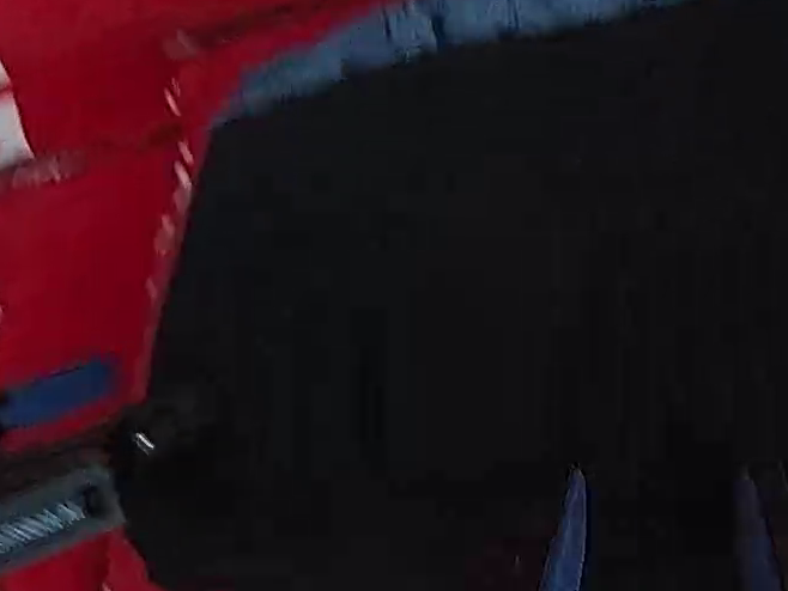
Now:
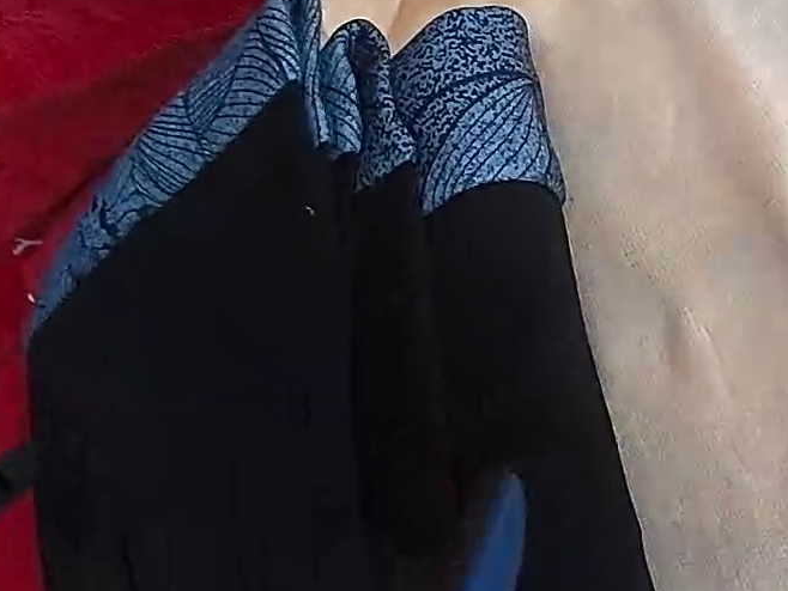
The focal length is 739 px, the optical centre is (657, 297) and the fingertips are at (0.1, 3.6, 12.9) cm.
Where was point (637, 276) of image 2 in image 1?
out of view
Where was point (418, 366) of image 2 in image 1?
out of view
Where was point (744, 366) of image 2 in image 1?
out of view
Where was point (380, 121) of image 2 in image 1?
out of view
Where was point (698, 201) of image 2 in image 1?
out of view
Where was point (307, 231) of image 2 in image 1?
out of view
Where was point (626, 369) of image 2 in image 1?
out of view
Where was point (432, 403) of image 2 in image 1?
out of view
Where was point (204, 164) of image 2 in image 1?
[636, 9]
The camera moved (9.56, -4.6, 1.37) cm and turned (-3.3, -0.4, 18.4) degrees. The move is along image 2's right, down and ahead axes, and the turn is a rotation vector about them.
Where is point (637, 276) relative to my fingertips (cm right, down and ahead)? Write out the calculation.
Same point in image 1: out of view, so can't triangulate
Estimated depth ≈ 18.1 cm
Right of the camera = (x − centre x) × depth / focal length = (637 − 657) × 18.1 / 739 = -0.5 cm
Down from the camera = (y − centre y) × depth / focal length = (276 − 297) × 18.1 / 739 = -0.5 cm
From the fingertips = (right, down, depth) − fingertips = (-0.5, -0.5, 18.1) − (0.1, 3.6, 12.9) = (-0.6, -4.1, 5.2) cm
Would the fingertips close on that exact spot? no
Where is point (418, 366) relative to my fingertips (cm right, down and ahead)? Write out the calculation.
Same point in image 1: out of view, so can't triangulate
Estimated depth ≈ 16.2 cm
Right of the camera ≈ -5.4 cm
Down from the camera ≈ 1.6 cm
From the fingertips = (right, down, depth) − fingertips = (-5.4, 1.6, 16.2) − (0.1, 3.6, 12.9) = (-5.5, -2.0, 3.3) cm
Would the fingertips close on that exact spot? no
